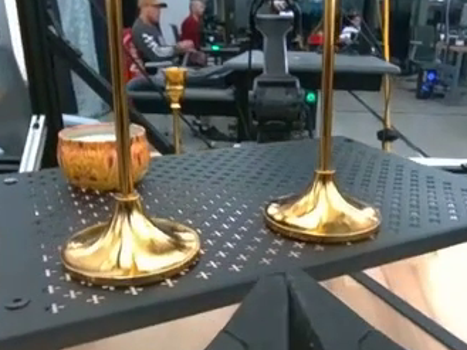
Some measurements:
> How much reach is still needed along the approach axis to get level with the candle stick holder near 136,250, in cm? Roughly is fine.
roughly 9 cm
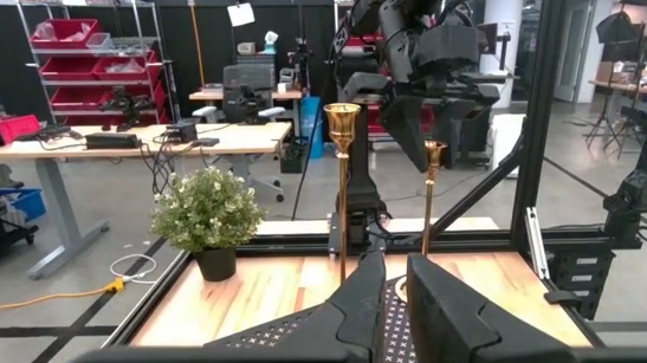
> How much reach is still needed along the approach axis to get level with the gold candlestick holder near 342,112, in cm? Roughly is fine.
roughly 24 cm
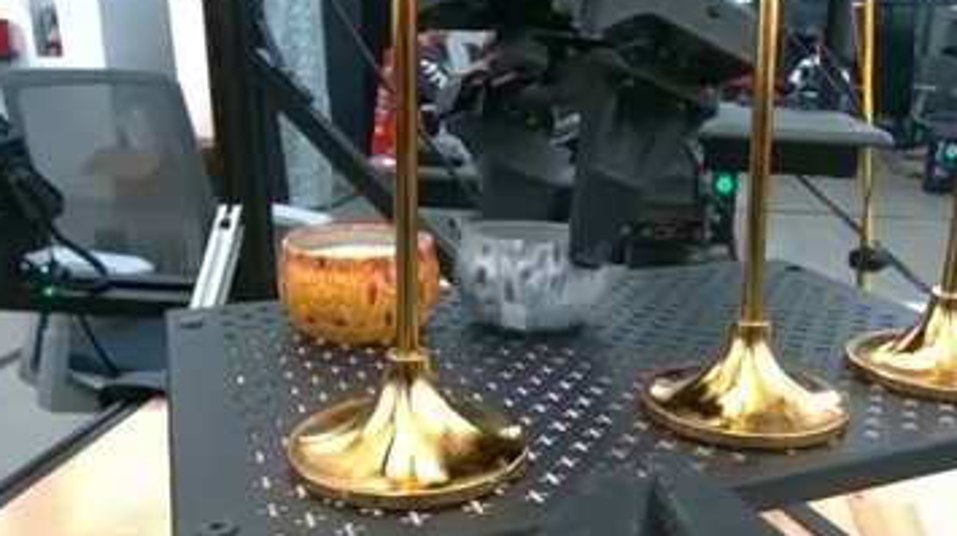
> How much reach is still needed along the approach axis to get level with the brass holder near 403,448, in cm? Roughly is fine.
roughly 11 cm
